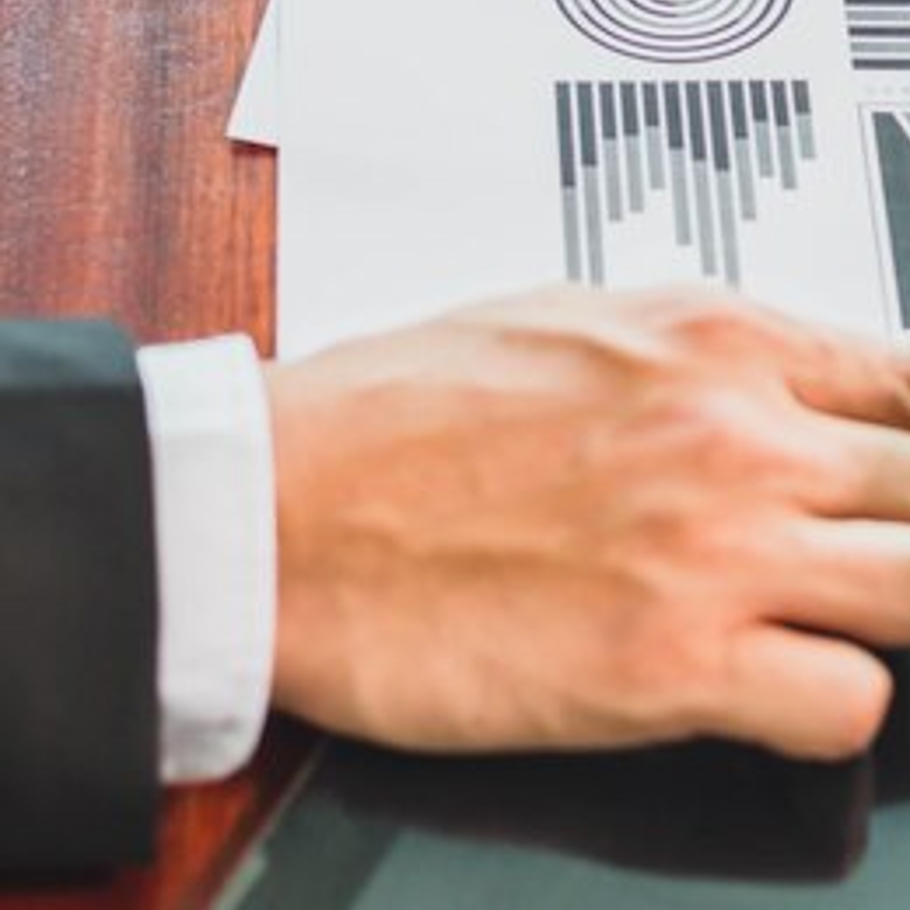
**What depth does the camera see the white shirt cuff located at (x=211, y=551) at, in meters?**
Around 0.895 meters.

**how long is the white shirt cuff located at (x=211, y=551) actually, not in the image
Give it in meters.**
I make the white shirt cuff located at (x=211, y=551) about 0.091 meters.

